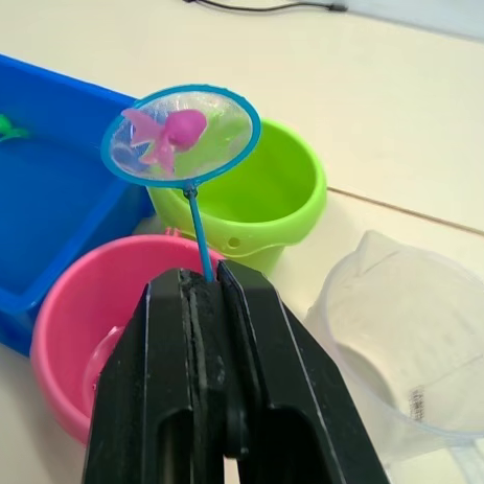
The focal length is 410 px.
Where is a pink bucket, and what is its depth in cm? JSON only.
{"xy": [92, 349], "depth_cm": 23.4}
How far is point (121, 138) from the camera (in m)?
0.200
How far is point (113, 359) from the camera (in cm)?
6.5
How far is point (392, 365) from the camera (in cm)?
25.2
